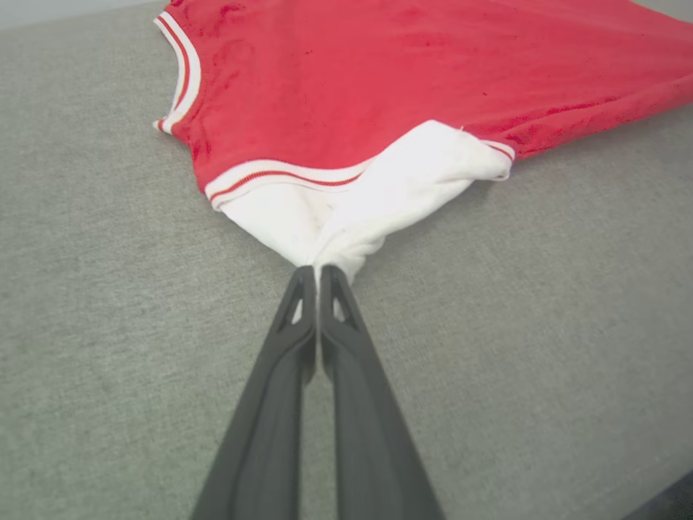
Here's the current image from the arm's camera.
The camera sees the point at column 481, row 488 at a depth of 15.2 cm.
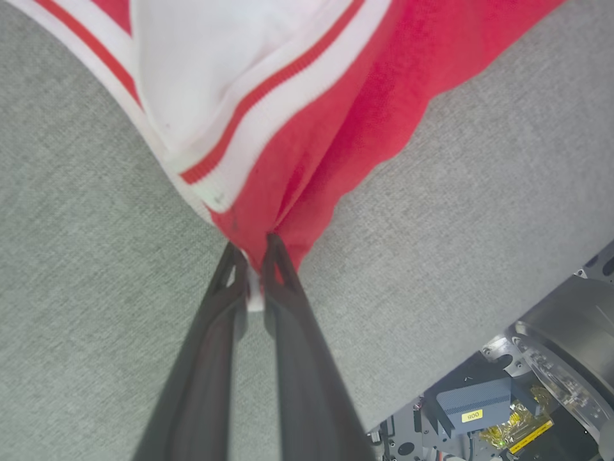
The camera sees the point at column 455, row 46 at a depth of 11.6 cm.
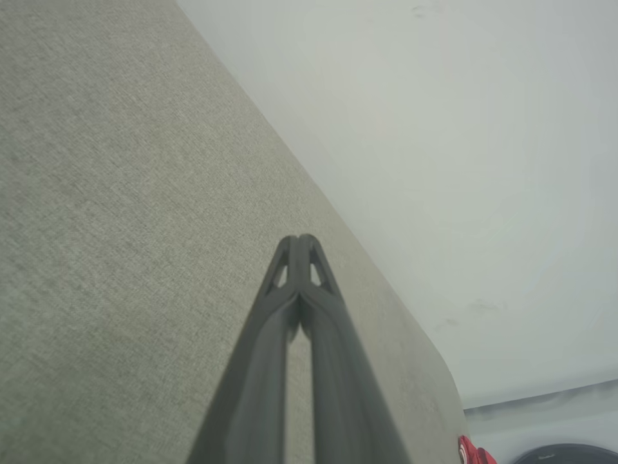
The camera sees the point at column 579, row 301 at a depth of 81.8 cm.
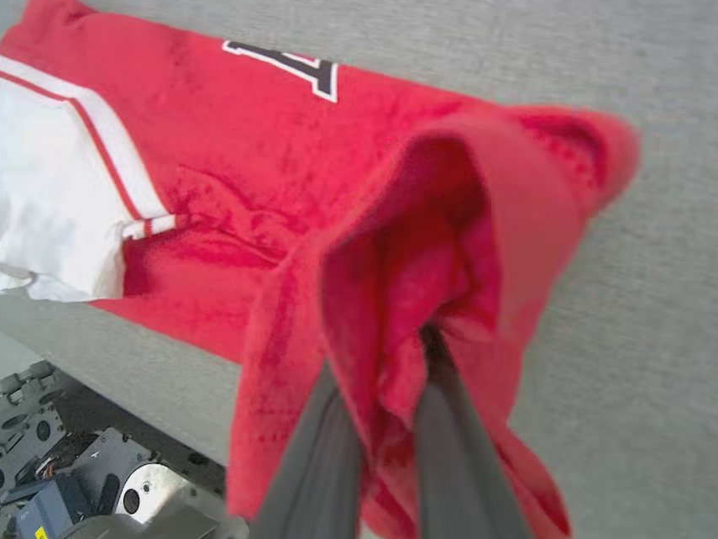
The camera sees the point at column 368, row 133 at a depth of 18.5 cm.
